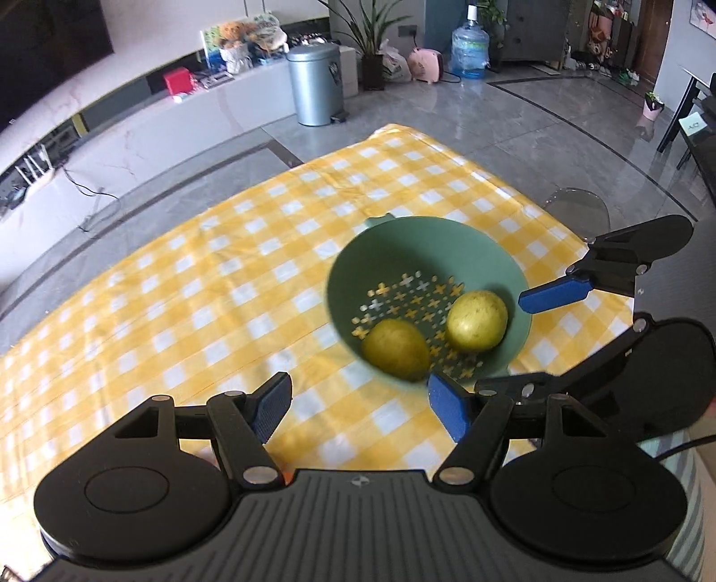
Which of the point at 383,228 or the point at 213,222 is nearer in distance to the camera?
the point at 383,228

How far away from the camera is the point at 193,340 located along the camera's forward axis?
375 millimetres

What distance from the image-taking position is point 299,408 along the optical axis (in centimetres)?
32.5

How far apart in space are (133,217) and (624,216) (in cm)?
216.6

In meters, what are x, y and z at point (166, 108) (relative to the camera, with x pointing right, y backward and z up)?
(-0.909, -1.188, 0.893)

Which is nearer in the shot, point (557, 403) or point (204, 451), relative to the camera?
point (557, 403)

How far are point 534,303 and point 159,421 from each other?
0.224 m

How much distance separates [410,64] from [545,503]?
2371 mm

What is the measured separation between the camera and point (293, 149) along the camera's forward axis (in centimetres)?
138.2

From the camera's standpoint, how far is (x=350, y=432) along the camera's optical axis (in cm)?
30.9

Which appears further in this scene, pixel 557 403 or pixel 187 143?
pixel 187 143

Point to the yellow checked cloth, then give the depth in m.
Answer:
[188, 287], 0.423 m

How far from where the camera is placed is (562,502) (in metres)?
0.044

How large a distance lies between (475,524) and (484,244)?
1.099ft

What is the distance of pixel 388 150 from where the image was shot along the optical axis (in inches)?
22.97

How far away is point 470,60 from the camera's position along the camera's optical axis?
1.828 metres

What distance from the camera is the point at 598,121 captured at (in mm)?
1668

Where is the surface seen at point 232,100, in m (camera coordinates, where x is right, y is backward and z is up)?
(-0.623, -1.348, 0.976)
